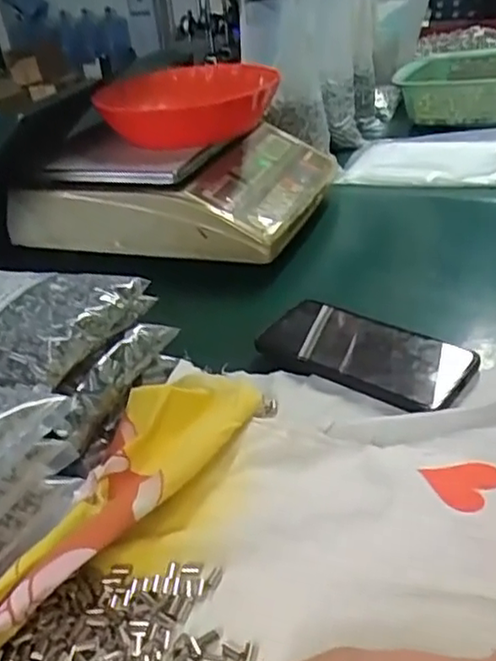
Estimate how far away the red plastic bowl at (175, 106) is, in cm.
77.7
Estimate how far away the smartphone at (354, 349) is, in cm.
51.4
